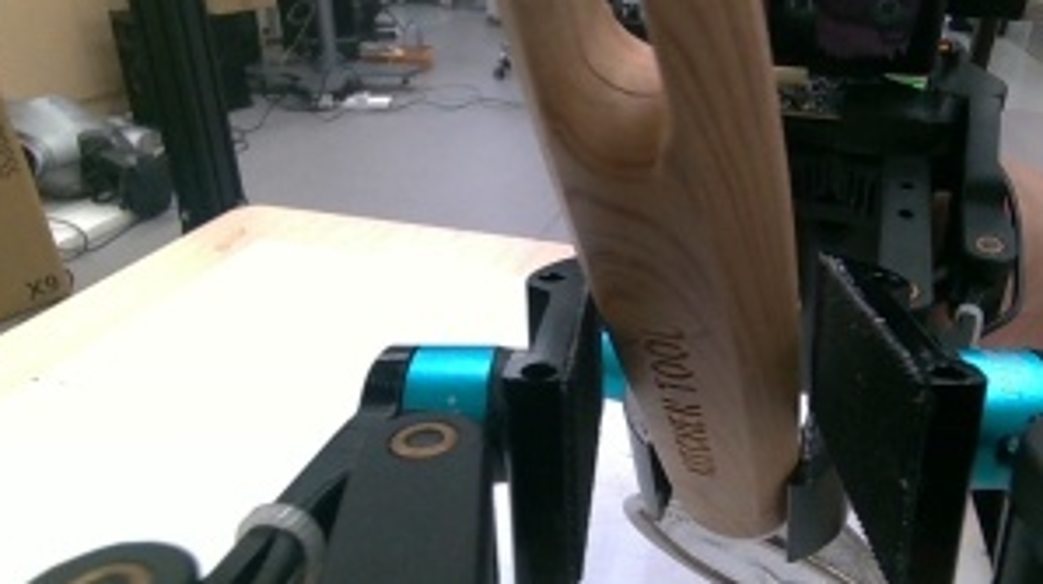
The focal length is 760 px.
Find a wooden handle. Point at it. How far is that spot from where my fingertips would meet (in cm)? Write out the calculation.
Where the fingertips would meet: at (706, 325), depth ~ 11.2 cm
Wooden handle: at (656, 117), depth ~ 8.7 cm
Forward = object depth - fingertip depth = 8.7 - 11.2 = -2.5 cm
Right of the fingertips ~ -0.8 cm
Down from the fingertips ~ -2.5 cm
Total distance = sqrt(forward**2 + right**2 + down**2) = sqrt((-2.5)**2 + (-0.8)**2 + (-2.5)**2) = 3.6 cm
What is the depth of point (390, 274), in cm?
55.4
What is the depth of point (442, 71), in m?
3.908
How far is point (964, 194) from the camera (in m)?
0.169
